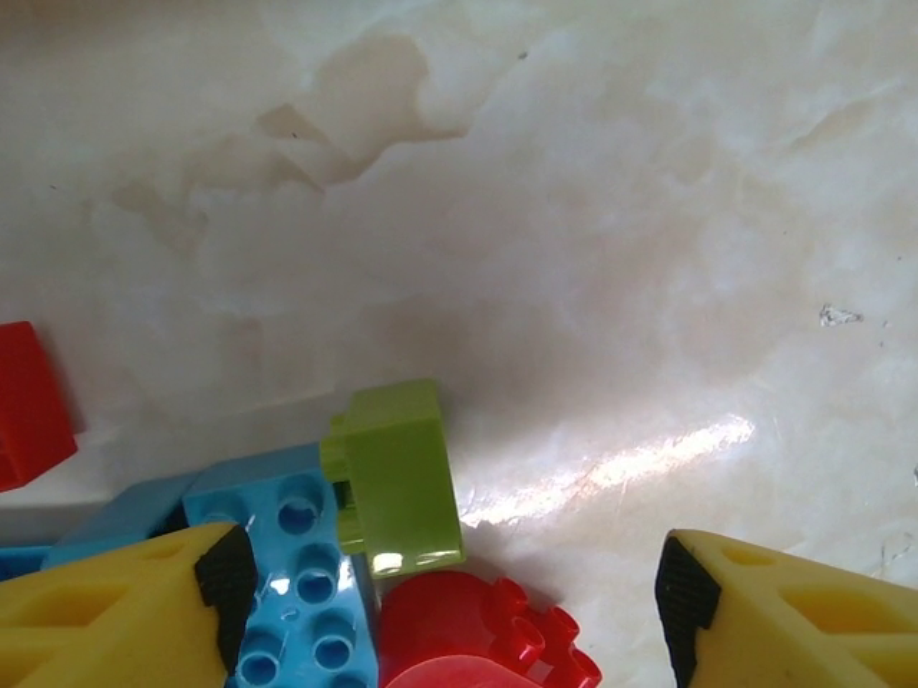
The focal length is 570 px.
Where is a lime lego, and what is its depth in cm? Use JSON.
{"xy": [396, 482], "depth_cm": 10.8}
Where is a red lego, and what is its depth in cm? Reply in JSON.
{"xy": [472, 629], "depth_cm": 12.4}
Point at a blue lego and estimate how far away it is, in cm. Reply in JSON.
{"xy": [293, 574], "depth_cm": 12.1}
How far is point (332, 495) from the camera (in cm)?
11.9
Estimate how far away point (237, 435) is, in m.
0.135
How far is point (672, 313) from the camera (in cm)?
14.0
